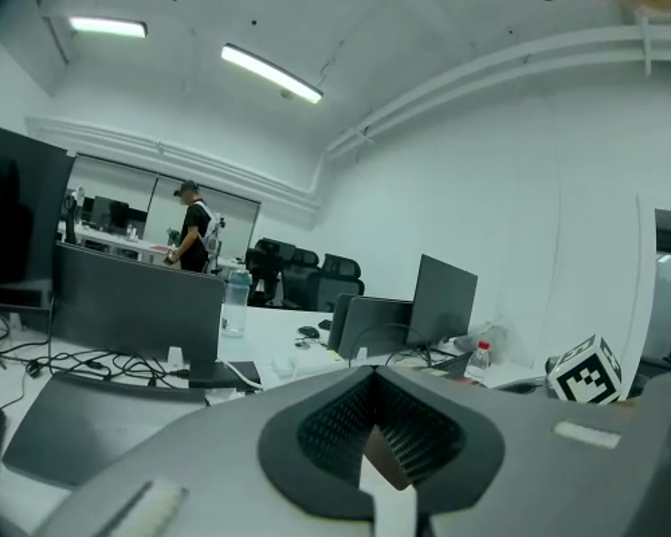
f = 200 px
If I'm looking through this camera, how far away is the surface at [239, 206] in inches?
128.7in
Give the 3D distance separating the surface at [485, 357] and the surface at [258, 360]. [inches]
27.7in
hey which is further back, the surface at [485, 357] or the surface at [258, 360]
the surface at [258, 360]
Could you estimate how far the surface at [297, 263] is from the camera in inches?
83.1in
depth check: the surface at [234, 373] vs the surface at [357, 152], which is farther
the surface at [357, 152]
